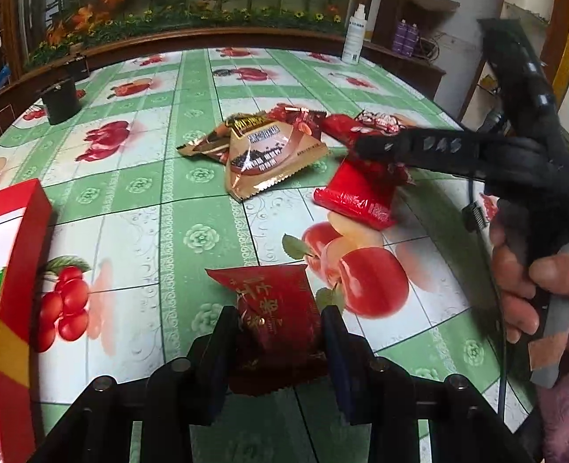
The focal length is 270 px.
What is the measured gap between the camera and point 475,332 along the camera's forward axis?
0.145 m

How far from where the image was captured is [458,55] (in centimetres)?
112.3

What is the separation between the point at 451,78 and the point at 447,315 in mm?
1750

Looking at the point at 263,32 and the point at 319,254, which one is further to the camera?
the point at 263,32

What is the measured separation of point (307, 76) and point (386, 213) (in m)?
0.378

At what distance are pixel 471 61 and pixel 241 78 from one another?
1511mm

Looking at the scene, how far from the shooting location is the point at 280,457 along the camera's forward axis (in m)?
0.092

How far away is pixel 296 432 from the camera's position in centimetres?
10.1

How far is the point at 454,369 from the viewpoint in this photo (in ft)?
0.417

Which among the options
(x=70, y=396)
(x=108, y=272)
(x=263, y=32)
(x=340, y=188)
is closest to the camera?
(x=70, y=396)

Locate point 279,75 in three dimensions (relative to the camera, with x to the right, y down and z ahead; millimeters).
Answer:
(-7, -275, 424)

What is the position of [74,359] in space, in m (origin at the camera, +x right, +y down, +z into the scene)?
(-0.114, 0.068, 0.102)

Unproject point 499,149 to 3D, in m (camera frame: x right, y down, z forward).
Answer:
(0.094, -0.037, 0.087)

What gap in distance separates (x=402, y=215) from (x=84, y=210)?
25.8cm

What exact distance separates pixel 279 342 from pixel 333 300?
6.3 centimetres

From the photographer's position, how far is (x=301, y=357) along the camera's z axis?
0.098 metres

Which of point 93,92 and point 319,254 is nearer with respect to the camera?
point 319,254

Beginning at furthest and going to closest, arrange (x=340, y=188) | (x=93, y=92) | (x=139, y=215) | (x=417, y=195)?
(x=93, y=92) → (x=417, y=195) → (x=340, y=188) → (x=139, y=215)

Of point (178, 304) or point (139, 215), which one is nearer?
point (178, 304)

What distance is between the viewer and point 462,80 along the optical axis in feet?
3.850

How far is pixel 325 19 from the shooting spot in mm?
1107

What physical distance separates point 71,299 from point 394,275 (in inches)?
8.21

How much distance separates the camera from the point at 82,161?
213 millimetres
